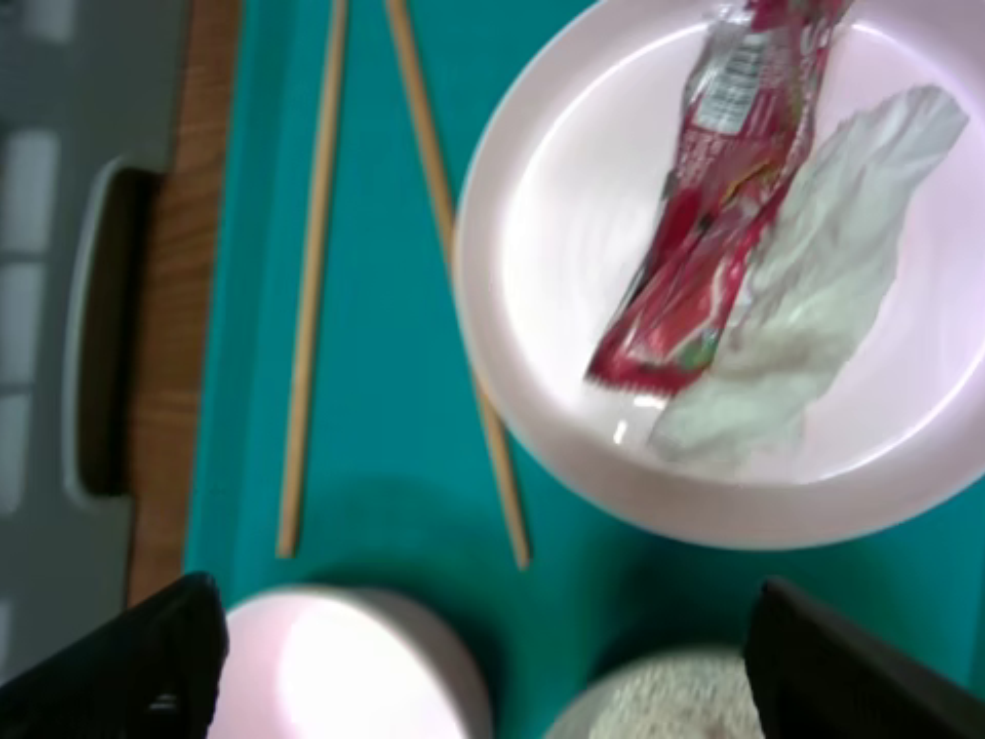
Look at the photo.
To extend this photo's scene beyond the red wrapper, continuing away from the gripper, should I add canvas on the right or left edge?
right
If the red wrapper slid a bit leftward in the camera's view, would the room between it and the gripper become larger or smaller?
smaller
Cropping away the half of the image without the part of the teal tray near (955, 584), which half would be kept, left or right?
right
